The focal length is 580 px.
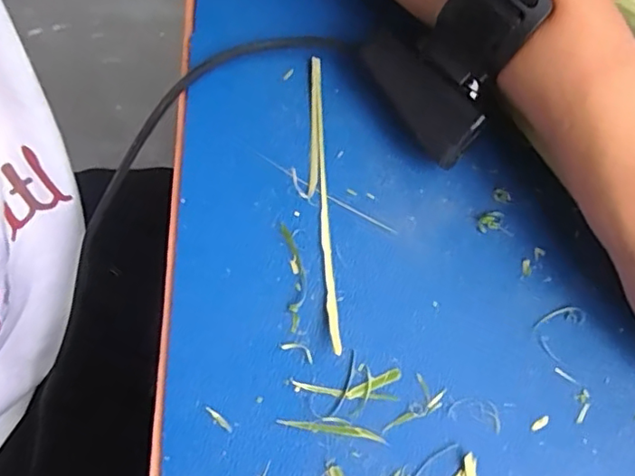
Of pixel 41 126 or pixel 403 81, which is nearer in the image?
pixel 403 81

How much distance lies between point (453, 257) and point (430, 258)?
0.012m

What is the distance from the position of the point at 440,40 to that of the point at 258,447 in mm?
199

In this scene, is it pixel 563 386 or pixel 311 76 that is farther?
pixel 311 76

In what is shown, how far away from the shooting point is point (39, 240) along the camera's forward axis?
1.244ft

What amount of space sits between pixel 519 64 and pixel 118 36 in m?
1.133

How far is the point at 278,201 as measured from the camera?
11.38 inches

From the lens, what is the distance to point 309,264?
0.280m

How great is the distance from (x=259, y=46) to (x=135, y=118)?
0.978m

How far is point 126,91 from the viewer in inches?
47.33

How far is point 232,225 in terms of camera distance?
11.19 inches

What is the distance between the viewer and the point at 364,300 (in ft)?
0.910

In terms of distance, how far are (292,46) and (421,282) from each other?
0.136m

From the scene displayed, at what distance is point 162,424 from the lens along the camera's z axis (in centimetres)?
26.2

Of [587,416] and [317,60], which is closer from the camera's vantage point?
[587,416]

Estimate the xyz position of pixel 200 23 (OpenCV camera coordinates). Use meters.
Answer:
(-0.062, -0.115, 0.313)

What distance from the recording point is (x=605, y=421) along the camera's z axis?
26.5 cm

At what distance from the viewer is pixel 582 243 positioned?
0.283 meters

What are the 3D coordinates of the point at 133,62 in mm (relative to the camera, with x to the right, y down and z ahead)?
(-377, -359, 1202)

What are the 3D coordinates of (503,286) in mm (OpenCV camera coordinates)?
(90, 24, 278)

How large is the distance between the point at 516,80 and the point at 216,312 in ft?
0.558
